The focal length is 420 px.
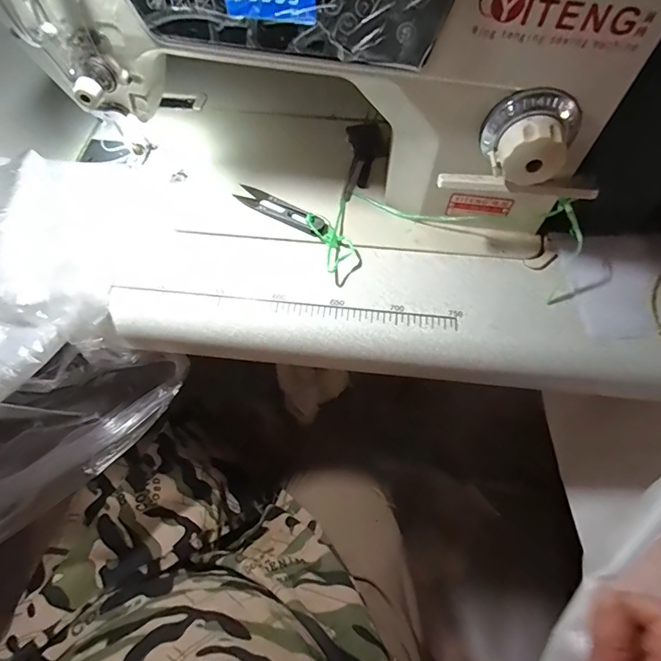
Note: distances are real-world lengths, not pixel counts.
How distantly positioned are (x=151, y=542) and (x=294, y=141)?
45.0 centimetres

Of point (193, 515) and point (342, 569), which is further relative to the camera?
point (193, 515)

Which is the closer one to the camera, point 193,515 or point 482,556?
point 193,515

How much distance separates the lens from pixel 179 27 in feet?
0.901

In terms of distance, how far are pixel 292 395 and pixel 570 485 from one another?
330mm

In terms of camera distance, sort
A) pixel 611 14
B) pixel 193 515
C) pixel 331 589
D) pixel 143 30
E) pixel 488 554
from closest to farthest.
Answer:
pixel 611 14
pixel 143 30
pixel 331 589
pixel 193 515
pixel 488 554

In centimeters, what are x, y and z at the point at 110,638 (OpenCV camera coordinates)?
(-16.5, 23.0, 31.7)

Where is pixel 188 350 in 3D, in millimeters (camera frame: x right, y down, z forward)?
(-123, 18, 370)

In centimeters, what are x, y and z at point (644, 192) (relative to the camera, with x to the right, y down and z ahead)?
(27.0, -11.9, 36.4)

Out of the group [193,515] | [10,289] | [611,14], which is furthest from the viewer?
[193,515]

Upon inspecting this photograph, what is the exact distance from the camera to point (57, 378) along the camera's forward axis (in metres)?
0.361

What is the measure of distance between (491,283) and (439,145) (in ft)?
0.403

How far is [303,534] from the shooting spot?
45.2 centimetres

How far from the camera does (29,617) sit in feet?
1.227

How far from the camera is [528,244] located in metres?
0.391

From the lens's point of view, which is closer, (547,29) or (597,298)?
(547,29)

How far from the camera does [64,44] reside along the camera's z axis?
0.977 feet

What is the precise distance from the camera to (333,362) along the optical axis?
0.363m

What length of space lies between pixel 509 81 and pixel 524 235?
15.3 cm

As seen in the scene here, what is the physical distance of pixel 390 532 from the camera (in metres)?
0.462

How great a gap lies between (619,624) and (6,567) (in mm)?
509

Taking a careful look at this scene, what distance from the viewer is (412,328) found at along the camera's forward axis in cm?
34.9

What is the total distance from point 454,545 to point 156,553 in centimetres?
62.7
